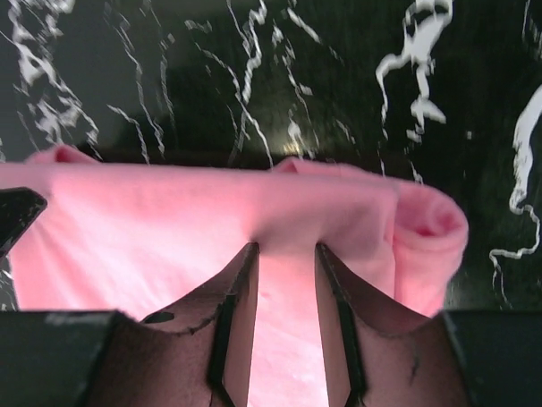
I need to move sideways to line up with the pink cloth at <128, 237>, and the move is 8.3 centimetres to the left.
Measured along the approach axis, the fingertips are short of the pink cloth at <128, 237> by 2.4 centimetres.
